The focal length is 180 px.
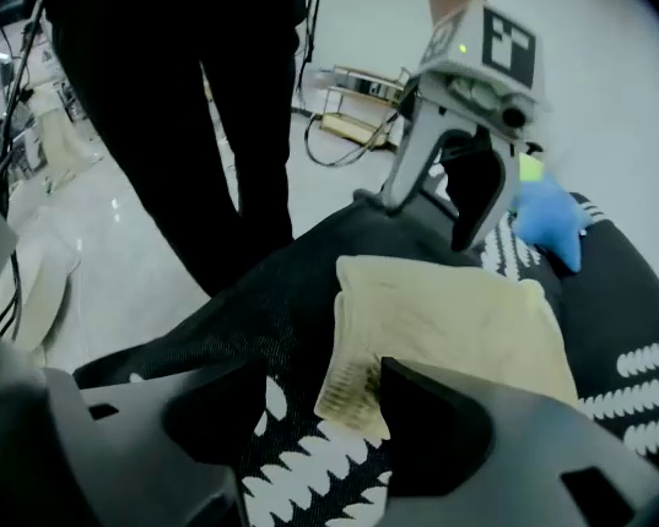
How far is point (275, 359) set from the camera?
0.13 meters

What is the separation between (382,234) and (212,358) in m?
0.23

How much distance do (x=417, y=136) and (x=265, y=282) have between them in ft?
0.59

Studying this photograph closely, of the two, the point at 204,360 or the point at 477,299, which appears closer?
the point at 204,360

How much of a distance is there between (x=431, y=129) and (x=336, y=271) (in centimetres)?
15.1

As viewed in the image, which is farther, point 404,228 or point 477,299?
point 404,228

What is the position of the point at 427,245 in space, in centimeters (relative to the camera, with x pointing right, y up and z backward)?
(14.4, 2.7, -25.5)

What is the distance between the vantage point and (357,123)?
1.53 m

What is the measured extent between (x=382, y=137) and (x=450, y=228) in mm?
1719

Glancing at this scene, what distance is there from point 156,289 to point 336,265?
2.998ft

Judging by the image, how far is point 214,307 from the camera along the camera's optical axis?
0.15 metres

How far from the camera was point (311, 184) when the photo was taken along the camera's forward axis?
1.14 m

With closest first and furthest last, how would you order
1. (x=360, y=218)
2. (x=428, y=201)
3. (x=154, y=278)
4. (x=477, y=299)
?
(x=477, y=299) < (x=360, y=218) < (x=428, y=201) < (x=154, y=278)

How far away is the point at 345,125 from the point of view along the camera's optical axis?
4.975 feet

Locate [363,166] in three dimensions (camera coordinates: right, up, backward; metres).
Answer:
(0.280, 0.786, -1.394)

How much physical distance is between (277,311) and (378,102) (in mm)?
2018

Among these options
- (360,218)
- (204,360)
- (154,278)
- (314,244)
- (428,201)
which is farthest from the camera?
(154,278)

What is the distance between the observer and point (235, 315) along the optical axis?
14.5cm

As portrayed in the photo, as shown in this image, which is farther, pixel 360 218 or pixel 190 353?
pixel 360 218

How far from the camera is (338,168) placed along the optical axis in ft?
4.28

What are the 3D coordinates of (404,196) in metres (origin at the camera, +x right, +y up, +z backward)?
(0.058, 0.052, -0.134)

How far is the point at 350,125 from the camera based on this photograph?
149.1 centimetres

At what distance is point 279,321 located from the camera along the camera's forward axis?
0.492ft
